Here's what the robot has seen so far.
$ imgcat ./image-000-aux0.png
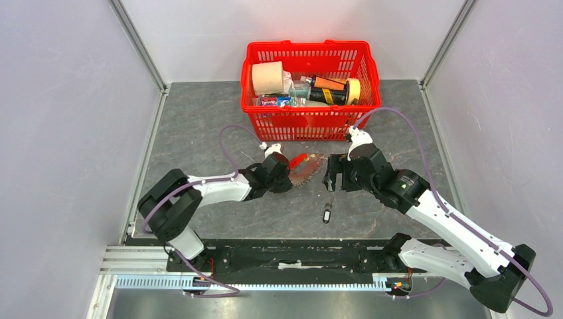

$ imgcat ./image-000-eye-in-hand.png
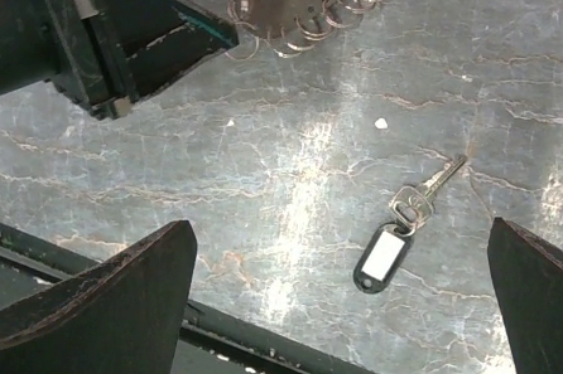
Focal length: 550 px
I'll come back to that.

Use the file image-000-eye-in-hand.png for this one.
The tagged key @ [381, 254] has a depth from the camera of 33 centimeters.
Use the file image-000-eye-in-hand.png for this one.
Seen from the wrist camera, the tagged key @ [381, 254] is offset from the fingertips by 2 centimeters right.
